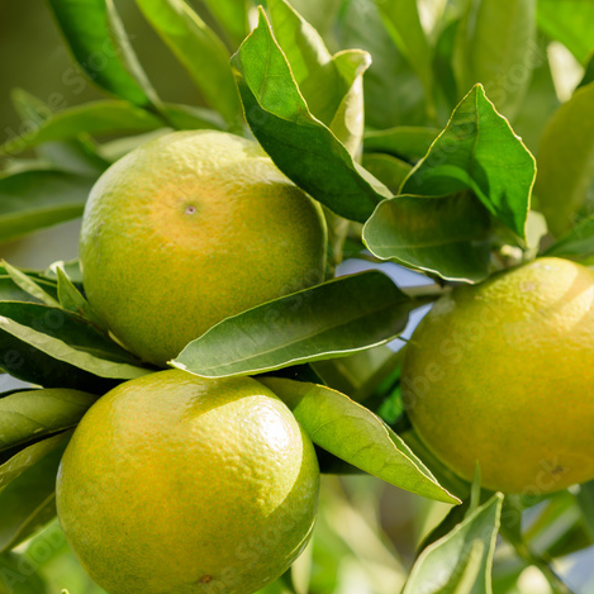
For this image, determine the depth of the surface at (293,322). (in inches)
12.4 inches.
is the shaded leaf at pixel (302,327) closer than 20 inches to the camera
Yes.
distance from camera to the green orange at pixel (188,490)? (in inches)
11.4 inches.
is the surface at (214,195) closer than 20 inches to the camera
Yes.
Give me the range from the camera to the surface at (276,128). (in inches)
12.2 inches.
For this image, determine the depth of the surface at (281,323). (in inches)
12.3 inches.
